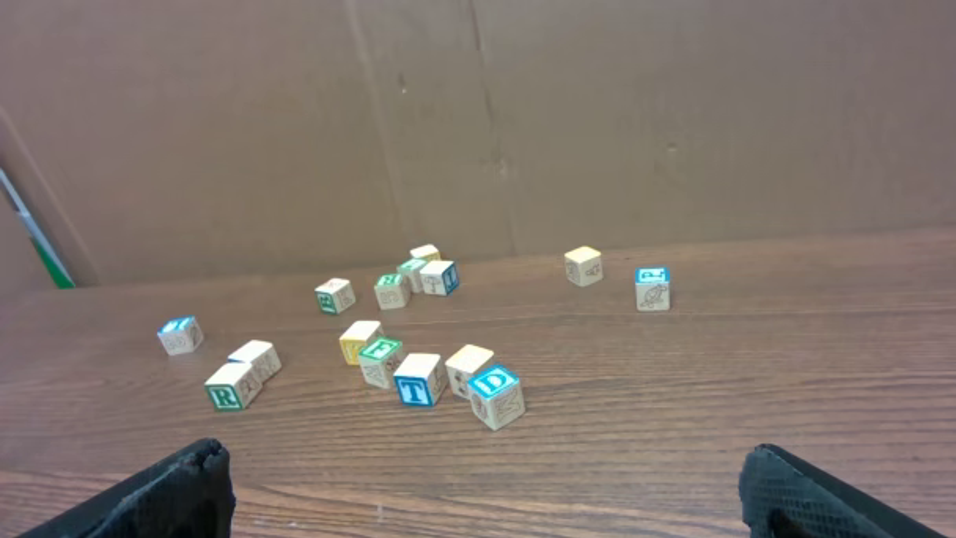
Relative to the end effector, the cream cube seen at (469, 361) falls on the left.
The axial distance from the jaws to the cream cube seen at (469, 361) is 27.0 cm.
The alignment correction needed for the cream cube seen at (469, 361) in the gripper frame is 2.5 cm left and 15.5 cm down.
